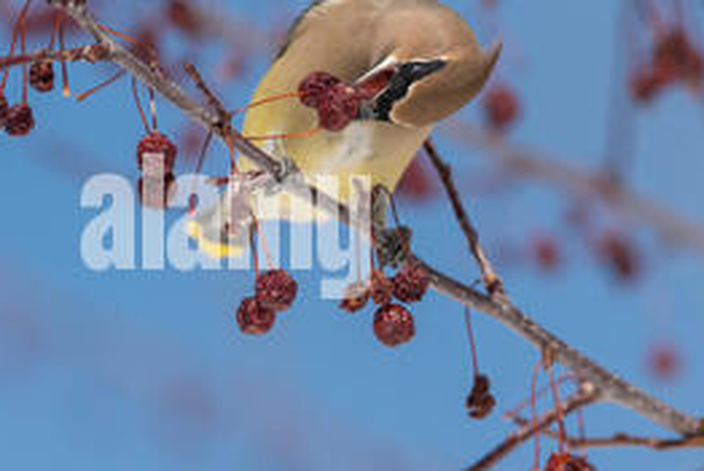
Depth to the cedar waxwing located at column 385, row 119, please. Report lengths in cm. It's roughly 62.2 cm from the lens.
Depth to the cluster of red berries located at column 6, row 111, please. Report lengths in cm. It's roughly 48.3 cm from the lens.
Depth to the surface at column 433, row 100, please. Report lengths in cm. It's roughly 61.0 cm from the lens.
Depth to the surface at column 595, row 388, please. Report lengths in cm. It's roughly 50.1 cm from the lens.
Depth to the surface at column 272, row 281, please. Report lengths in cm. It's roughly 52.6 cm from the lens.
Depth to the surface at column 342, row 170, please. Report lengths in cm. It's roughly 63.7 cm from the lens.
